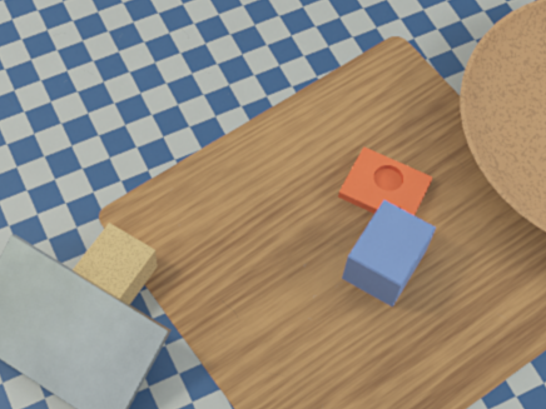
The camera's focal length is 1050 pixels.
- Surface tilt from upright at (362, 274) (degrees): 0 deg
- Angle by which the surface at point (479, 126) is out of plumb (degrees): 55 deg
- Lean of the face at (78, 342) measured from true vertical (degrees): 60 deg
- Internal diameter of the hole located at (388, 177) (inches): 1 inch
